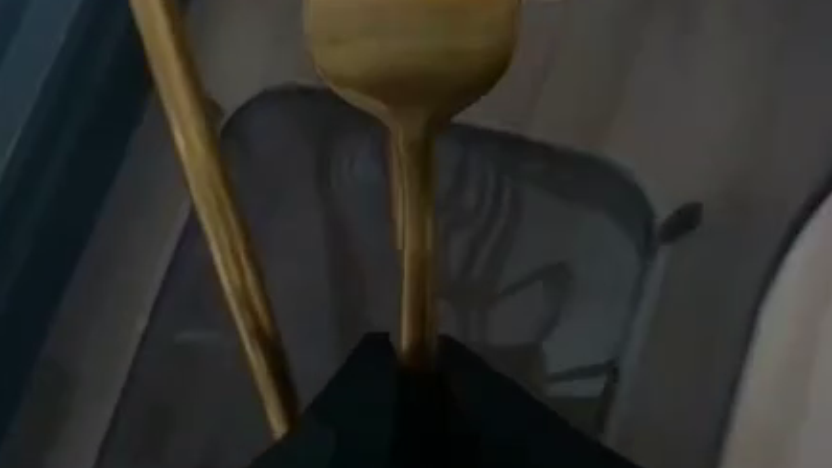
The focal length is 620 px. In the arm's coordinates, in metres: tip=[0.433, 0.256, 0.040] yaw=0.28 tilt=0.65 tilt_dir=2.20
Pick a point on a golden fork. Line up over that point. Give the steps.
Golden fork: at (405, 8)
Going straight down, the gripper lands at: (450, 386)
Error right in the picture ≈ 0.007 m (measured in the arm's xy plane; from this camera angle, the point appears left of the landing spot)
Error up in the picture ≈ 0.043 m
Picture right, in the arm's axes = (cos(yaw), sin(yaw)) = (cos(0.28), sin(0.28)) = (0.961, 0.276)
Picture up, in the arm's axes = (-sin(yaw), cos(yaw)) = (-0.276, 0.961)
Move = error right · picture right + error up · picture up = 0.007 · (0.961, 0.276) + 0.043 · (-0.276, 0.961) = (-0.005, 0.043) m
Target = tip + move = (0.433, 0.256) + (-0.005, 0.043) = (0.428, 0.299) m
Length of the move = √((-0.005)² + 0.043²) = 0.043 m
Lined up already (within 0.02 m)? 0.043 ≥ 0.02, so no
